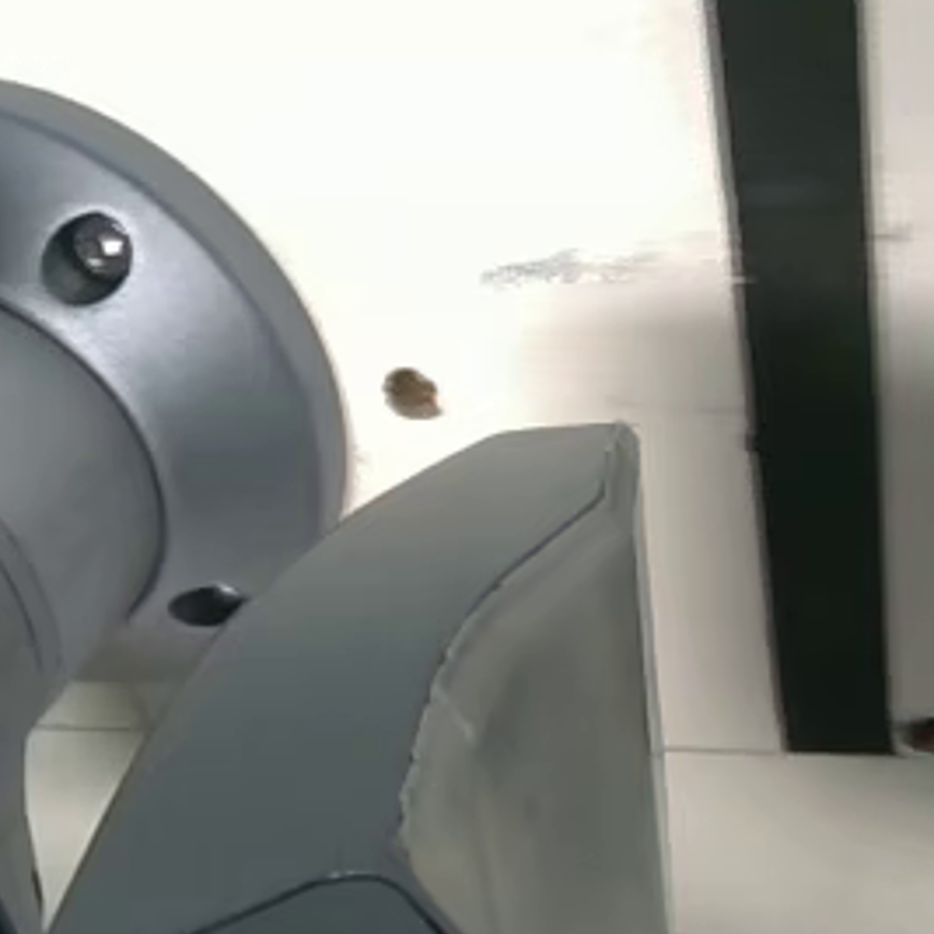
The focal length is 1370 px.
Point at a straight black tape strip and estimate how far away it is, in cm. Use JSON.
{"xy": [795, 250], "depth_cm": 19.0}
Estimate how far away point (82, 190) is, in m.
0.192
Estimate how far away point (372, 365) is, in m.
0.212
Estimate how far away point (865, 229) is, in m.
0.186
